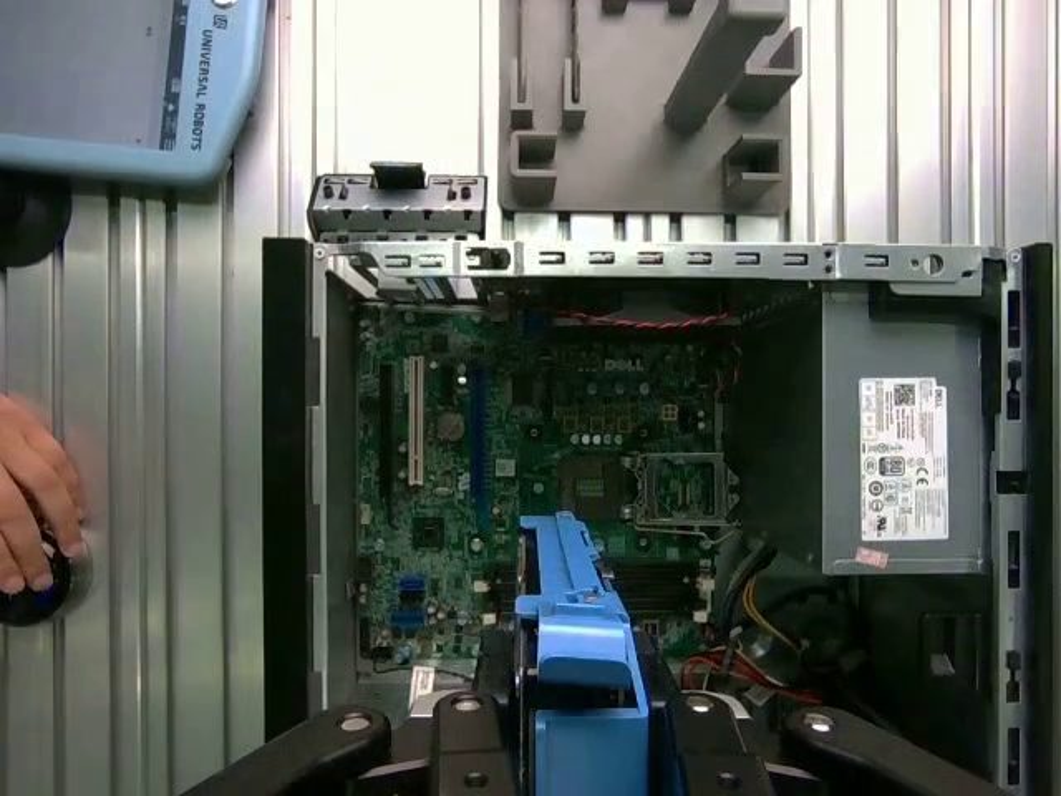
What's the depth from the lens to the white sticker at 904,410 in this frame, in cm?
31.0cm
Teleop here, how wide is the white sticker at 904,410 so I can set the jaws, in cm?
4.2cm
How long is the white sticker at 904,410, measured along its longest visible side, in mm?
77mm
